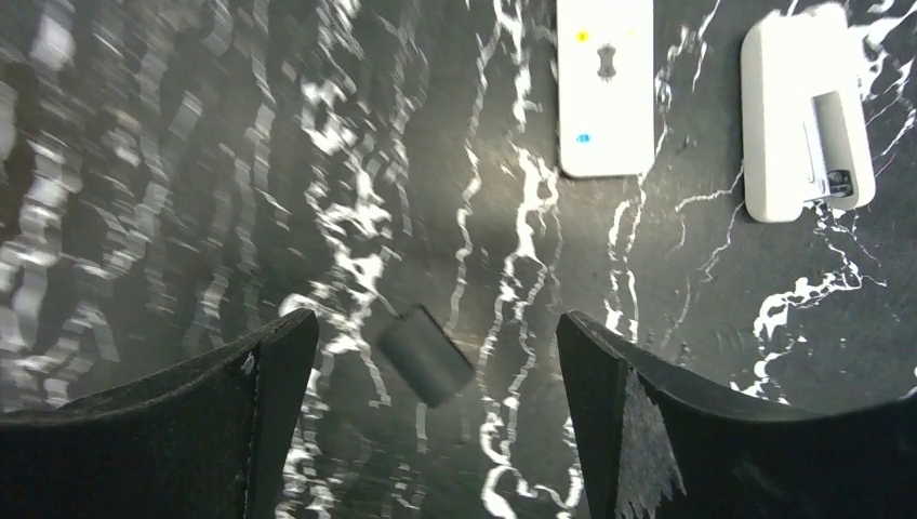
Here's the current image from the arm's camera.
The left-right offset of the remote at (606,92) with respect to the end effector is 0.088 m right.
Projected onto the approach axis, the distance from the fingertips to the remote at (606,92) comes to 0.146 m.
